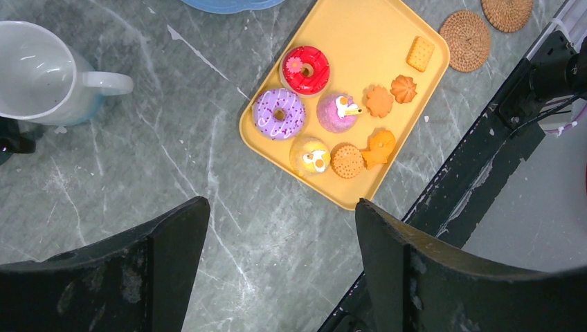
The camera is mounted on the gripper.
point [262, 236] distance from lens (cm): 41.6
less depth (point [253, 89] vs point [440, 61]): point [253, 89]
depth margin point [522, 93] over point [239, 45] (cm): 10.7
camera-to-point [207, 247] distance (cm): 39.8
distance from camera to point [437, 261] (cm): 6.9
